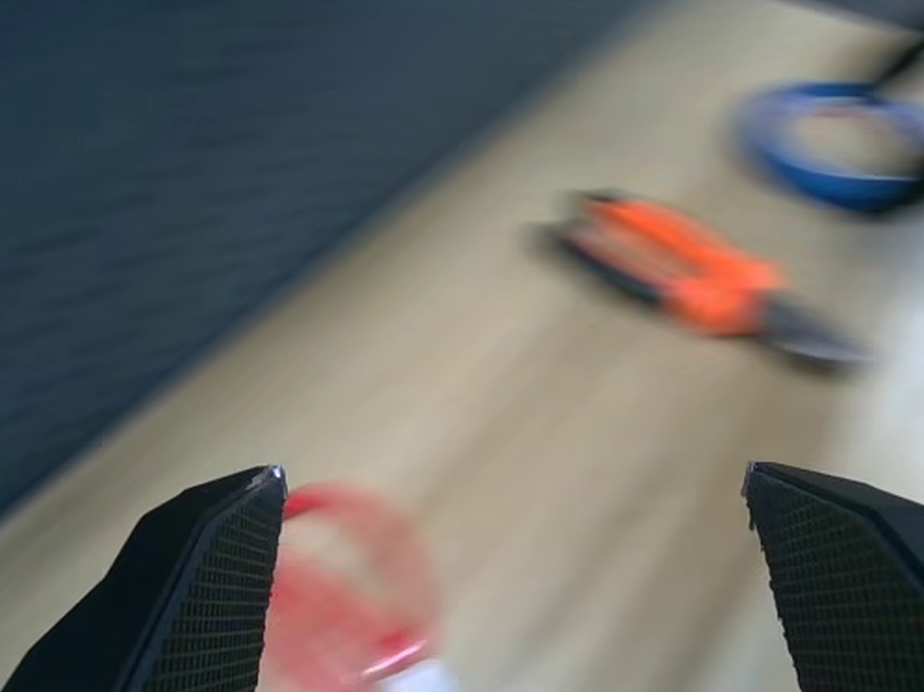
[INFO] longest side of the pliers at <646, 249>: 153 mm
